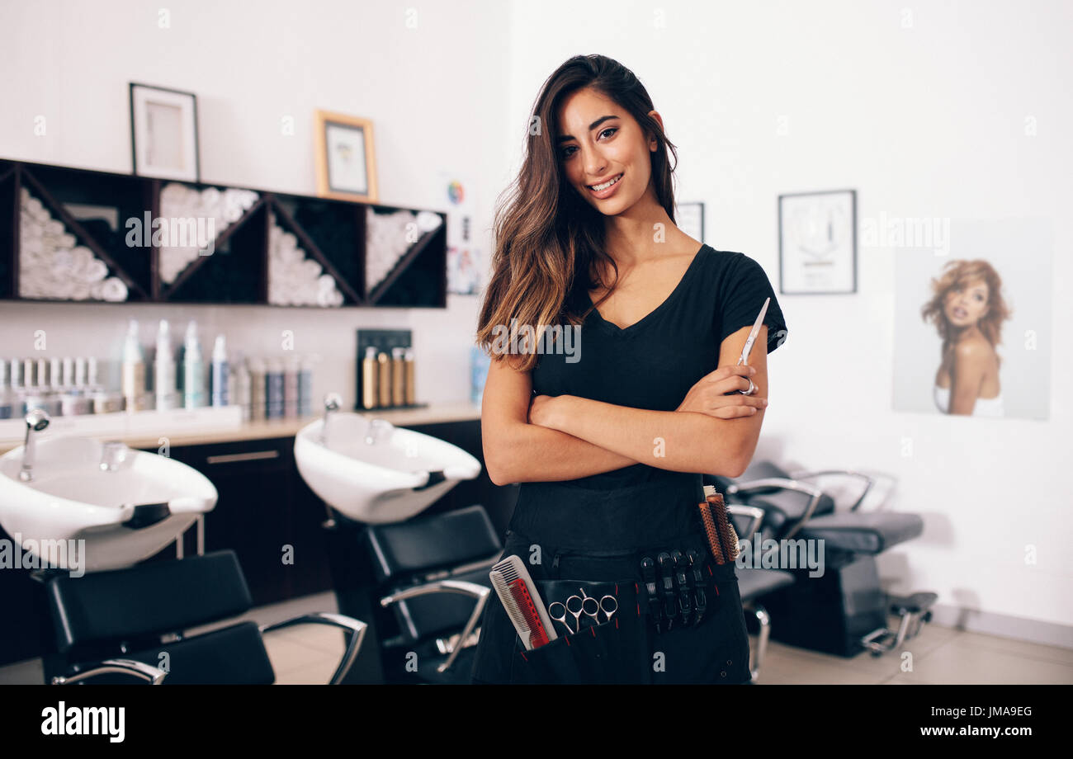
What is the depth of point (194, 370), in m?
3.229
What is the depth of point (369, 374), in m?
3.955
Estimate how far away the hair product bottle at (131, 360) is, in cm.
311.9
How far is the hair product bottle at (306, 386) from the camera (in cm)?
368.0
